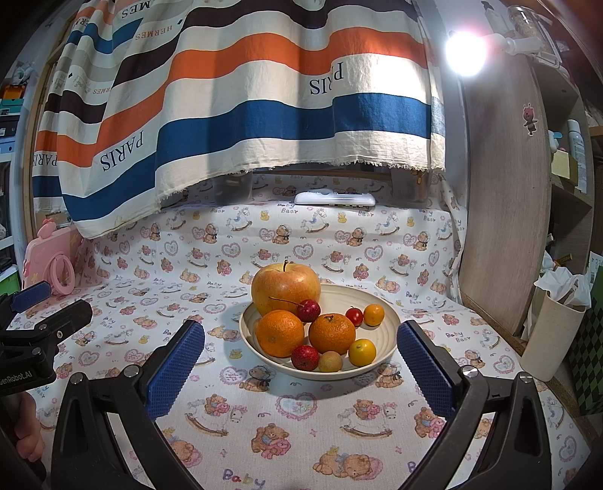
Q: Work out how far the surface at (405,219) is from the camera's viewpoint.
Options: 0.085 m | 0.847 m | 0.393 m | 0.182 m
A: 0.393 m
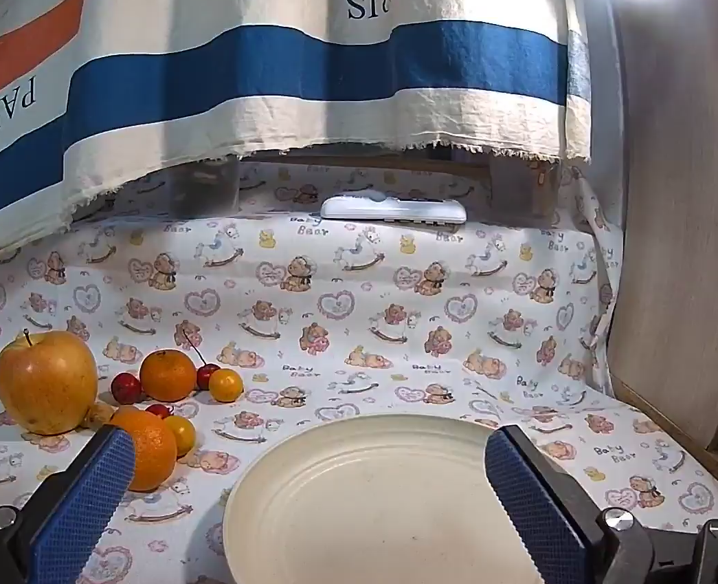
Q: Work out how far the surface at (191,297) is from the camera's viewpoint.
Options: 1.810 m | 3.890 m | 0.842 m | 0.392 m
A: 0.392 m
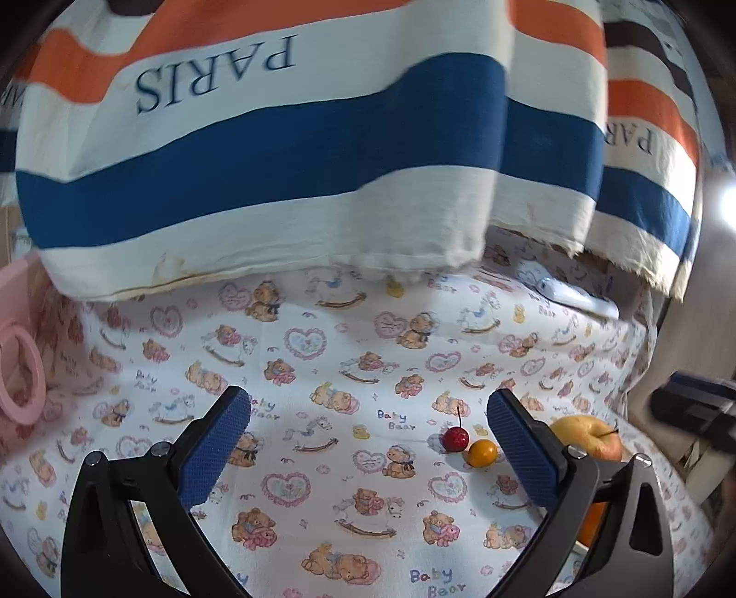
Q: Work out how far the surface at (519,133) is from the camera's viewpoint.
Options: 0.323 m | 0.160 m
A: 0.160 m
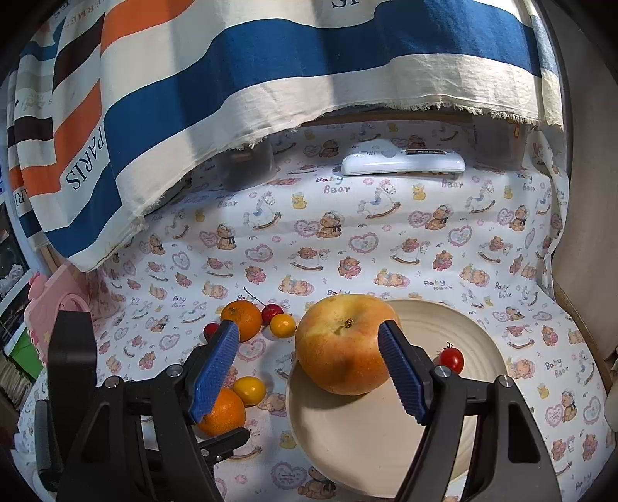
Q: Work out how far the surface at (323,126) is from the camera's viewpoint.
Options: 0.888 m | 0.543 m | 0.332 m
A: 0.332 m
